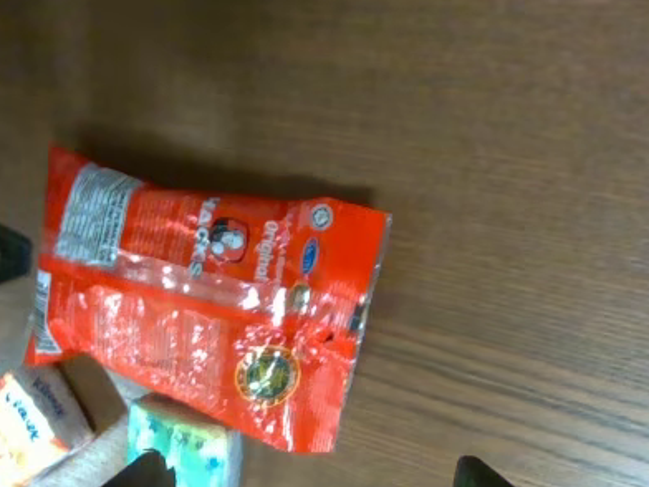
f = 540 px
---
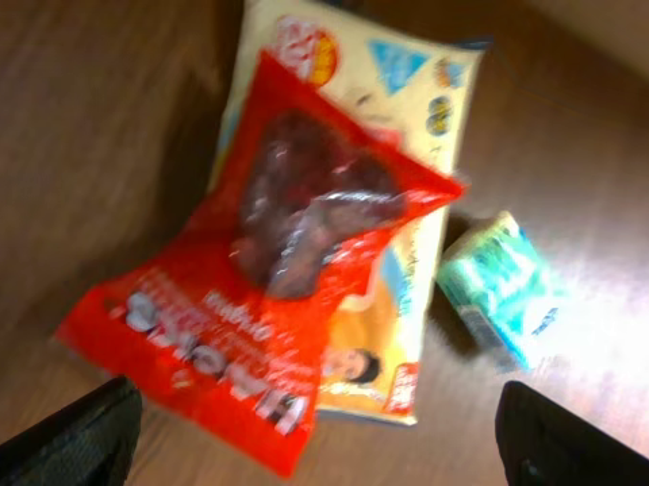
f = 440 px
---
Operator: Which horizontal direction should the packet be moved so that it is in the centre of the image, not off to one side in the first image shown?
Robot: right
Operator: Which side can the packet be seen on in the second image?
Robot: right
